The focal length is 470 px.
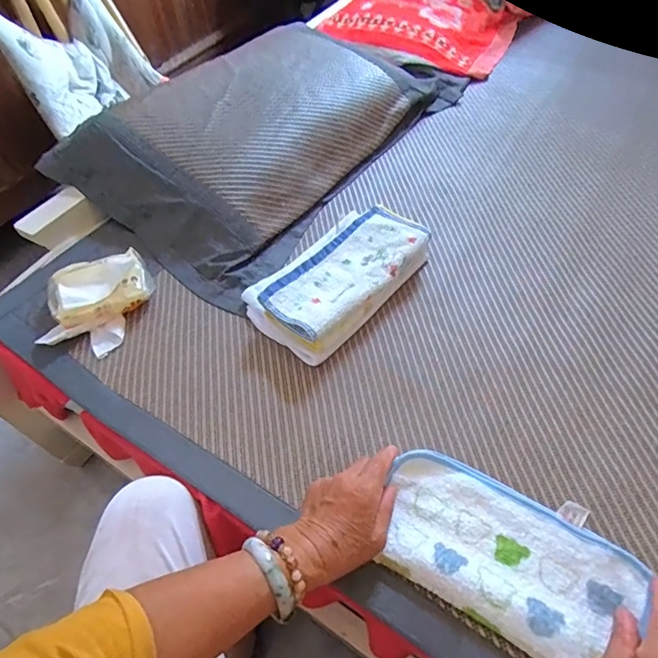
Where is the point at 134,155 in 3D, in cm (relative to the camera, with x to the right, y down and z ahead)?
(-30.9, -27.5, 74.2)

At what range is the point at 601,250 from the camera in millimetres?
707

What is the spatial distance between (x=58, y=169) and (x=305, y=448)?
643 mm

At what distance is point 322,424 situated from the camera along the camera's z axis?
1.805 feet

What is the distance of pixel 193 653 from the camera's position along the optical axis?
331 mm

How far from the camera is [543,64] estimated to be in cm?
106.1

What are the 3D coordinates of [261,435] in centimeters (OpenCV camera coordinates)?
(-7.9, 12.4, 54.6)

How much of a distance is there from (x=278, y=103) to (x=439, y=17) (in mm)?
553

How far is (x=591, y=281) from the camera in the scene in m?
0.67

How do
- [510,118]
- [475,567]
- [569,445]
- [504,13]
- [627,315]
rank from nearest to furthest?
[475,567]
[569,445]
[627,315]
[510,118]
[504,13]

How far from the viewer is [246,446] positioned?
1.760 ft

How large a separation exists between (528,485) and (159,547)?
1.255 feet

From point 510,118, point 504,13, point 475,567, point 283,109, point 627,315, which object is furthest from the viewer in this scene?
point 504,13

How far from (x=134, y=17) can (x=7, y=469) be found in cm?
147.2

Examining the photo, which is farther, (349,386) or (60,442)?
(60,442)

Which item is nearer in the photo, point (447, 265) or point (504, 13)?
point (447, 265)

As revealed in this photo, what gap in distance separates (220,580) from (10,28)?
1369 mm

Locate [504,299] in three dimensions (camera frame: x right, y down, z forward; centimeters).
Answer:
(24.7, -4.2, 65.6)

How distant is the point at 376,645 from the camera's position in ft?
1.53

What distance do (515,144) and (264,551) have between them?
2.708 feet

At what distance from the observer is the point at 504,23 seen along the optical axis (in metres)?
1.15

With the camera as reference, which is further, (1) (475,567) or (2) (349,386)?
(2) (349,386)

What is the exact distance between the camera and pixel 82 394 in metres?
0.58
